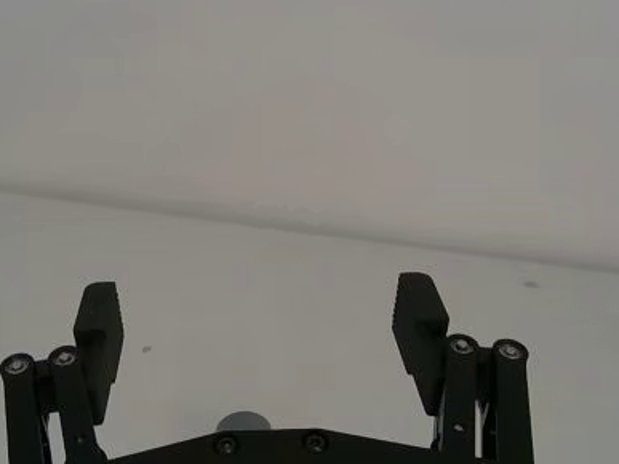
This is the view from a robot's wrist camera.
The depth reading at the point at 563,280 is 471 mm.
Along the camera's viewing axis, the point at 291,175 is 473 mm out.
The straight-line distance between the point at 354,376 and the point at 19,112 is 317 mm.
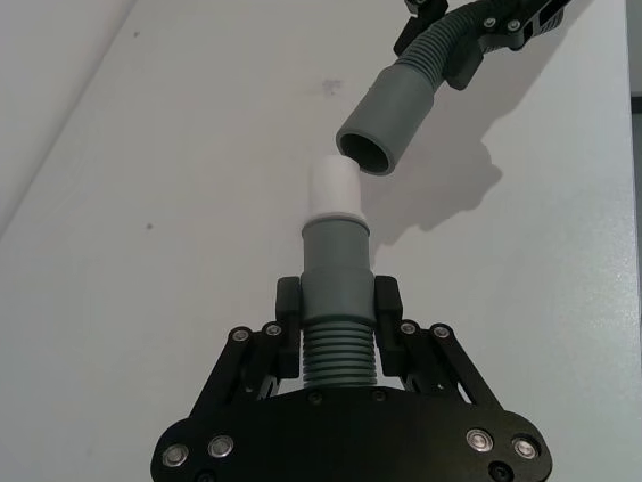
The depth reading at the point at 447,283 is 259 mm.
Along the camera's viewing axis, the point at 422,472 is 89 mm out.
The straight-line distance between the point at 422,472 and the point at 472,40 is 161 mm.
